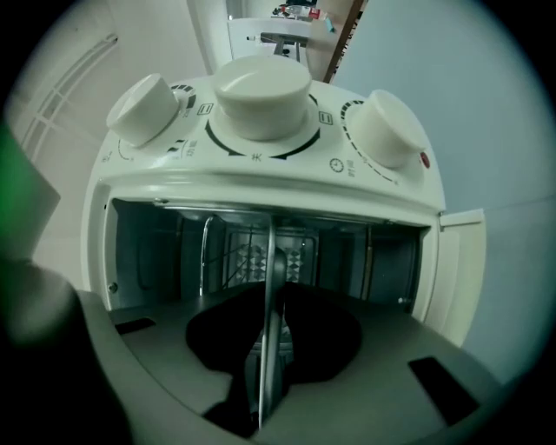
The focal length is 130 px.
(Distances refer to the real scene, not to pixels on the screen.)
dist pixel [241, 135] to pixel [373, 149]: 6 cm.
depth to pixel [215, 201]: 5 cm.
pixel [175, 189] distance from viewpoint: 5 cm.
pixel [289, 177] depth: 5 cm.
